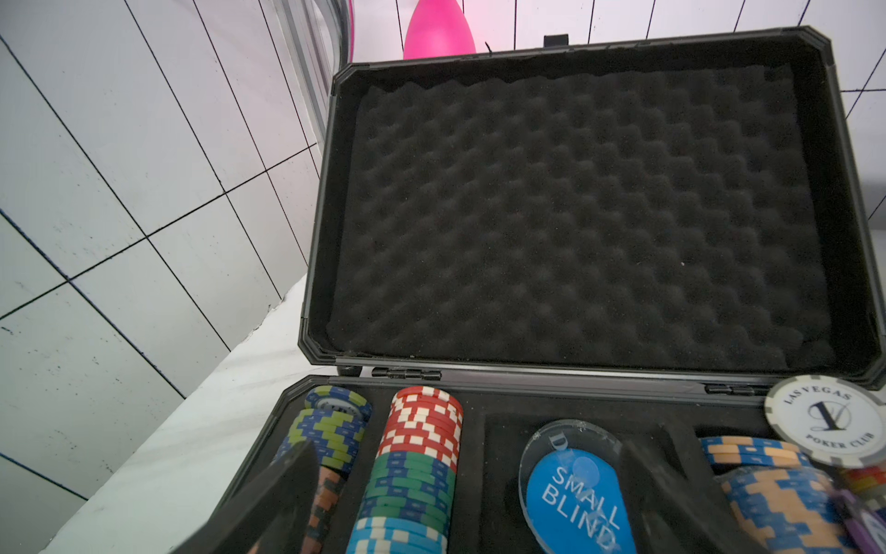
chip rows (x, y)	(412, 461)
blue SMALL BLIND button pixel	(575, 489)
